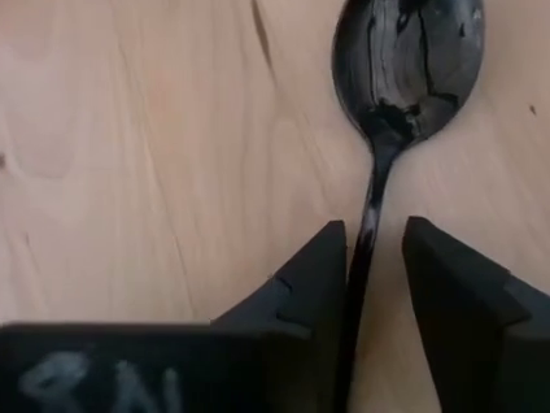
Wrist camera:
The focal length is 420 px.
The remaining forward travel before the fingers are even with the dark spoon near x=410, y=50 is 6 mm.
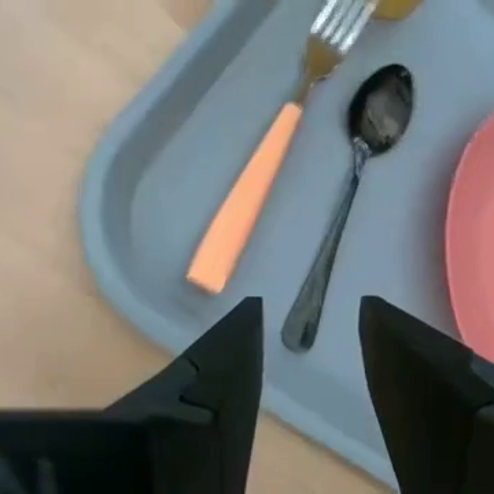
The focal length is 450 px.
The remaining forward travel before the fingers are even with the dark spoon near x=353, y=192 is 151 mm.
